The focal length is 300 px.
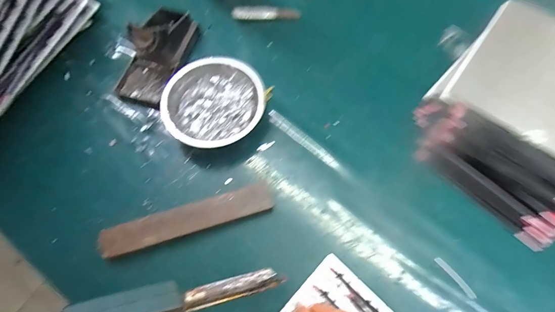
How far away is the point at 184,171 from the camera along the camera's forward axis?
385 mm

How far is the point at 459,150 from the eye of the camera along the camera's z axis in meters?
0.369

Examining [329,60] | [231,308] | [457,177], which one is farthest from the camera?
[329,60]

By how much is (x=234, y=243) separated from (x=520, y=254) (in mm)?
333

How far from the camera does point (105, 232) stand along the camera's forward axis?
1.165 ft

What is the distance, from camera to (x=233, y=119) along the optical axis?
0.409 metres

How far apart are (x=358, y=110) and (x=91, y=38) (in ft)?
1.416

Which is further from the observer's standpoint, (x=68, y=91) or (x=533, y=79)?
(x=68, y=91)

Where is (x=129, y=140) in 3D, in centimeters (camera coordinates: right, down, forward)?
(-20.1, -2.1, 41.0)

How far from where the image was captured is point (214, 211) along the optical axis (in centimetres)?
36.1

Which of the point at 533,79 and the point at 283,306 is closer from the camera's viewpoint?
the point at 283,306

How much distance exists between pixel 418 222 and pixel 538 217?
0.133 m

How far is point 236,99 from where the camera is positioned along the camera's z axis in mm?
416

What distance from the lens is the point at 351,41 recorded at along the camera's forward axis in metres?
0.475

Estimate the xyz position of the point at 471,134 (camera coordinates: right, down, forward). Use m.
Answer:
(0.233, -0.026, 0.362)

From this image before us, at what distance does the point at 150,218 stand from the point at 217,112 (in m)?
0.161

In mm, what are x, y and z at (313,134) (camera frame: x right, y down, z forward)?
(49, -29, 409)

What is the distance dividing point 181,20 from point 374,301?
0.456 m

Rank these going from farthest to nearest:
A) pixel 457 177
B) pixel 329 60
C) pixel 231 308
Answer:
pixel 329 60 → pixel 457 177 → pixel 231 308

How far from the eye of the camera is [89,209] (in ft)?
1.273

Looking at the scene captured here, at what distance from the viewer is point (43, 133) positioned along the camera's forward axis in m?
0.453

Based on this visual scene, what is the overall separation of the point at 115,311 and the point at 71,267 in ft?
0.544

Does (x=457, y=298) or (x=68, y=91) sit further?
(x=68, y=91)
